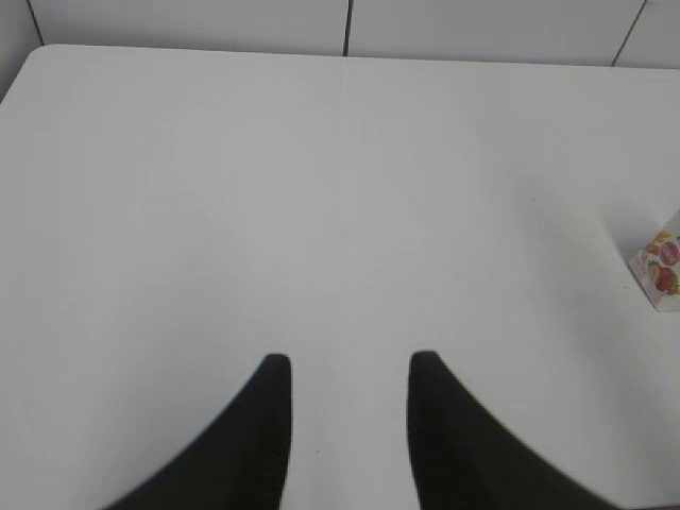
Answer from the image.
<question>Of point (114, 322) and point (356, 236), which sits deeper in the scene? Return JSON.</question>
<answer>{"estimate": "point (356, 236)"}</answer>
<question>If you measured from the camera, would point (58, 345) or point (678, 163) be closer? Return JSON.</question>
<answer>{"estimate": "point (58, 345)"}</answer>
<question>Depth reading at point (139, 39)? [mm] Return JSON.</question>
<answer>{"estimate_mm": 670}</answer>
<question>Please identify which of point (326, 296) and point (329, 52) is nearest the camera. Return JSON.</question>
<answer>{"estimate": "point (326, 296)"}</answer>
